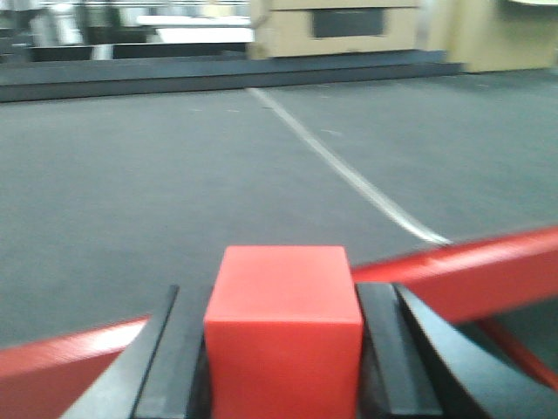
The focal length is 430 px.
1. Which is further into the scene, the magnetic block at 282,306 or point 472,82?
point 472,82
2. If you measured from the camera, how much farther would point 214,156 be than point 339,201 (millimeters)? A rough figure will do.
147
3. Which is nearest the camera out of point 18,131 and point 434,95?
point 18,131
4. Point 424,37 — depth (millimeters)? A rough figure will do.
1441
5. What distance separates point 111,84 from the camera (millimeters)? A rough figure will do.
1091
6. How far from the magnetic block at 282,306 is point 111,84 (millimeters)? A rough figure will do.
1126
